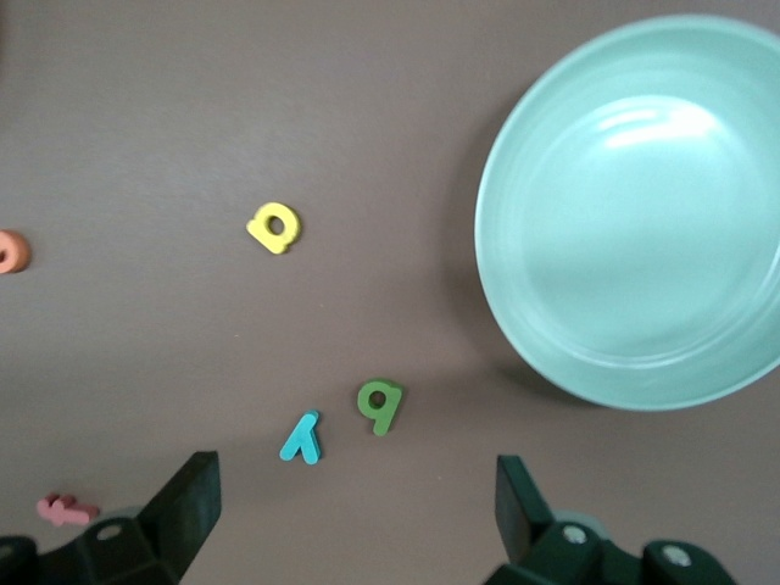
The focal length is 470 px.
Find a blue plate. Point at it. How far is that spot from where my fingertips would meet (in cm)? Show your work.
Where the fingertips would meet: pixel (362, 466), depth ~ 16.4 cm
Blue plate: pixel (627, 228), depth ~ 26.3 cm
Ahead = object depth - fingertip depth = 26.3 - 16.4 = 9.9 cm
Right of the fingertips ~ 14.2 cm
Down from the fingertips ~ -9.7 cm
Total distance = sqrt(ahead**2 + right**2 + down**2) = sqrt(9.9**2 + 14.2**2 + (-9.7)**2) = 19.8 cm
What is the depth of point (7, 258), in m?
0.27
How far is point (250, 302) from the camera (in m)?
0.28
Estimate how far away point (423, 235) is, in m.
0.27
